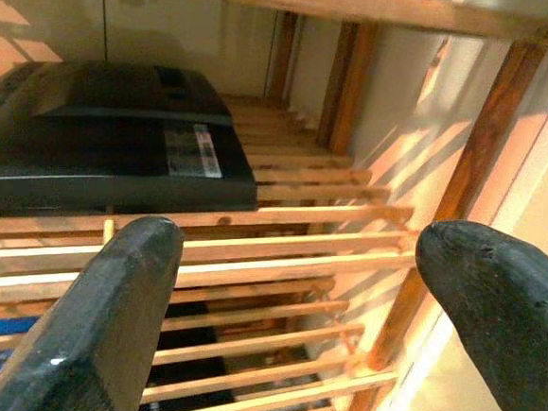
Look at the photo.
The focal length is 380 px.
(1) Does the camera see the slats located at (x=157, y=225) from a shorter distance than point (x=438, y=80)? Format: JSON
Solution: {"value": true}
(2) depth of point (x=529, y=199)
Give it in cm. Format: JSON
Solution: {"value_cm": 28.4}
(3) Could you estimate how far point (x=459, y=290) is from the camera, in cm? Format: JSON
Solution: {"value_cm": 8.5}
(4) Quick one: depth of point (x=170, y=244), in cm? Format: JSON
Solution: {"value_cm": 9.2}
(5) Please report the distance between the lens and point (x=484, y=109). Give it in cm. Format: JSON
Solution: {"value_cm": 30.0}
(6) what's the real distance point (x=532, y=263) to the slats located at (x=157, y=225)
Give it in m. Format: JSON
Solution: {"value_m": 0.076}
